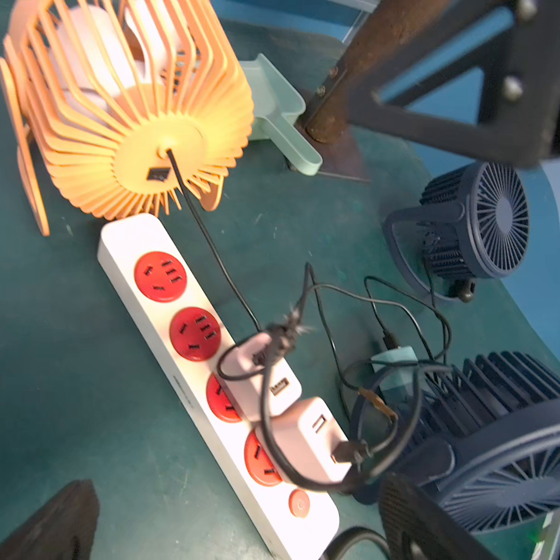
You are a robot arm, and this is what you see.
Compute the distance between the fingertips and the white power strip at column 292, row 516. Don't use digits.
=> Thirteen centimetres
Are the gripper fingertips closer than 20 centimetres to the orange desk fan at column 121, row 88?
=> Yes
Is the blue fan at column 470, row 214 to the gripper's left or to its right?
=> Right
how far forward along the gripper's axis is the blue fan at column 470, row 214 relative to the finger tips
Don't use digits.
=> Twenty-five centimetres
